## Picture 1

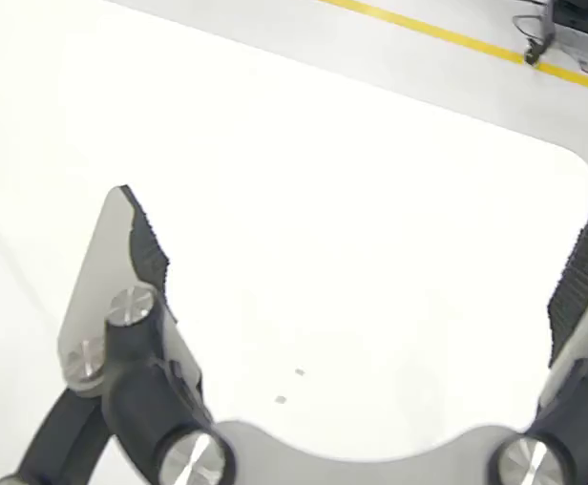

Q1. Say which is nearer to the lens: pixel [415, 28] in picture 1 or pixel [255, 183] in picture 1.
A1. Pixel [255, 183] in picture 1, by the look of it.

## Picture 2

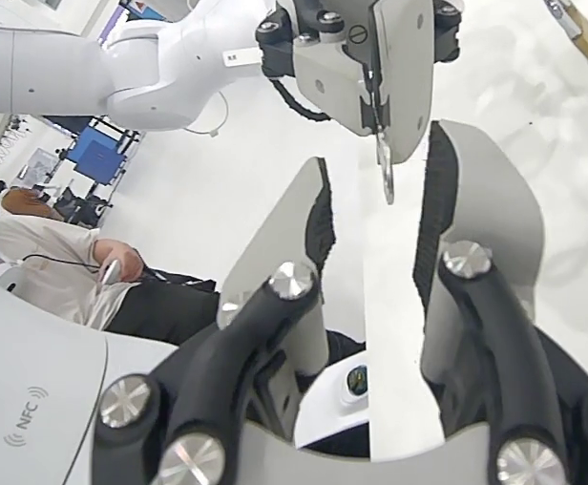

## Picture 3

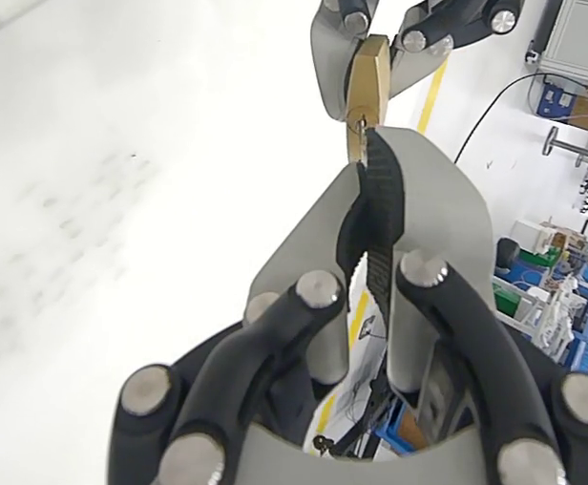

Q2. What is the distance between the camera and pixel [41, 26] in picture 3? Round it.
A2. Somewhere near 22 centimeters.

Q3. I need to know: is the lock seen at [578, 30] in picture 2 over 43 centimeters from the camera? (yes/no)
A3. No.

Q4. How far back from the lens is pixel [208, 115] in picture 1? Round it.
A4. It's 37 centimeters away.

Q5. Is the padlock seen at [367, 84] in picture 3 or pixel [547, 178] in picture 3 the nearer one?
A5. Should be the padlock seen at [367, 84] in picture 3.

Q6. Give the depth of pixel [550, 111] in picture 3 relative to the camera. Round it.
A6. Approximately 347 centimeters.

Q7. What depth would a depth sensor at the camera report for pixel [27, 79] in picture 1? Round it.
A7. About 37 centimeters.

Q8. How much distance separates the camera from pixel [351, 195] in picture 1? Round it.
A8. Approximately 35 centimeters.

